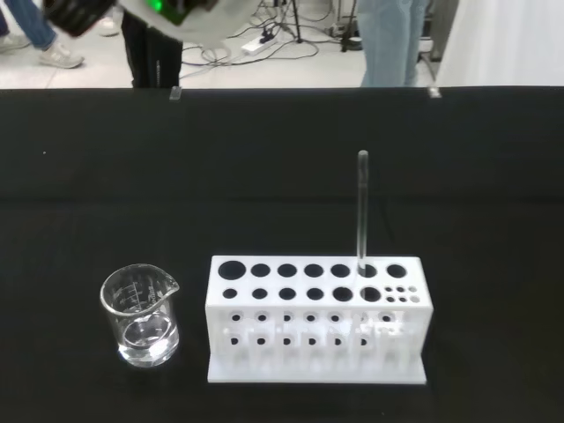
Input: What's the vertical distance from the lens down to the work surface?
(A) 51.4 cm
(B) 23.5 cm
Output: (A) 51.4 cm
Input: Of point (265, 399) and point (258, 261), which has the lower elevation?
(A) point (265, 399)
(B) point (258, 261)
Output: (A) point (265, 399)
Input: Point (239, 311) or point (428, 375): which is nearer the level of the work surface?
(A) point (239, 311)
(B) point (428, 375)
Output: (B) point (428, 375)
